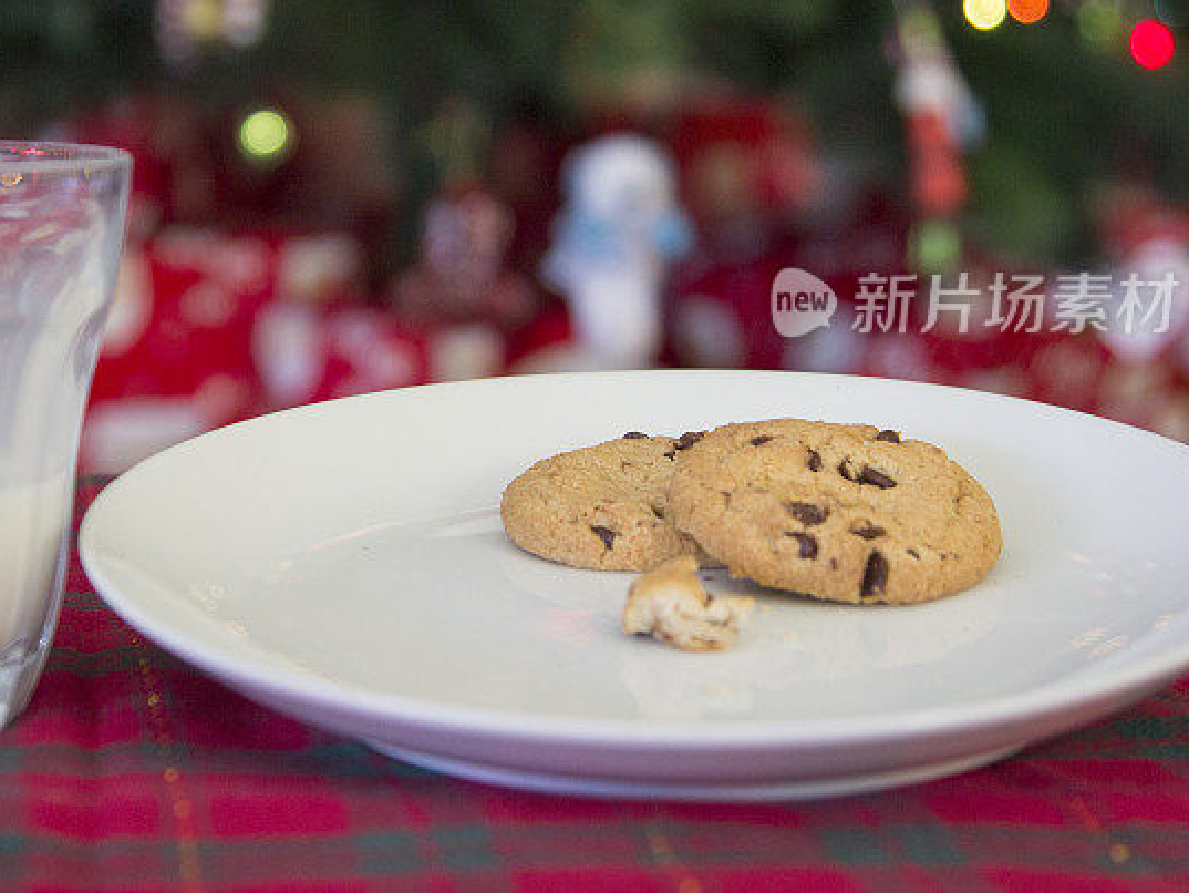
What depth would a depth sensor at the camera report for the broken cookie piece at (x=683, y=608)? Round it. 17 inches
